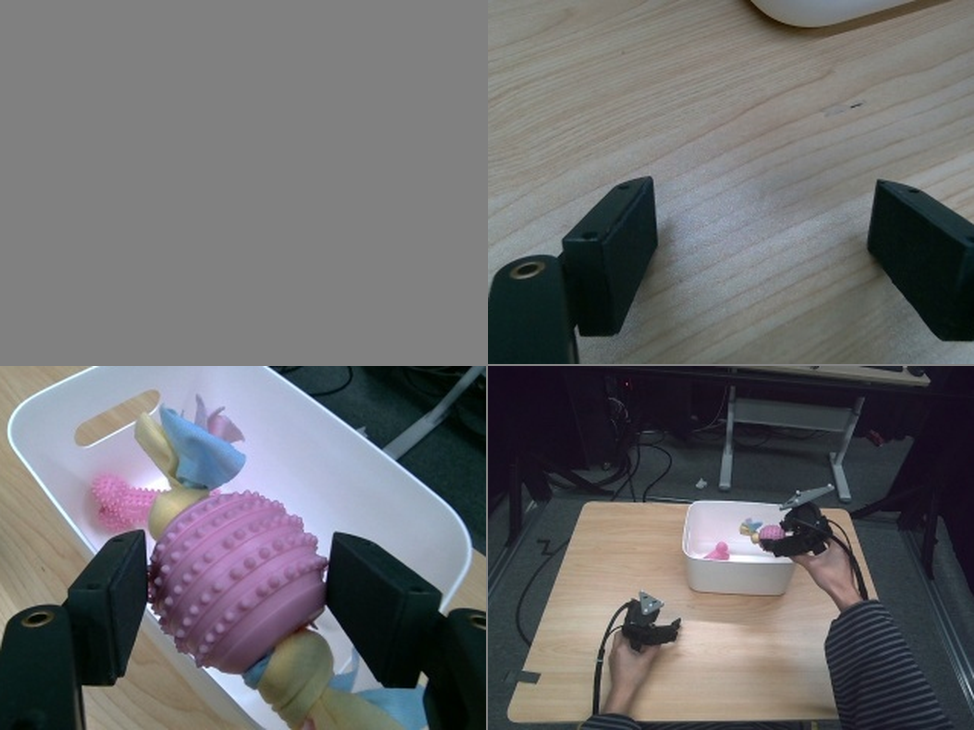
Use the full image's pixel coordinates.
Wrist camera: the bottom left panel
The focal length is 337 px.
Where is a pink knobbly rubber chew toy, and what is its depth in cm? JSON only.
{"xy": [119, 502], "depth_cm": 30.0}
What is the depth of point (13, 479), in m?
0.354
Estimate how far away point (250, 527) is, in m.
0.095
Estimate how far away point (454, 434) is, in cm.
142.5
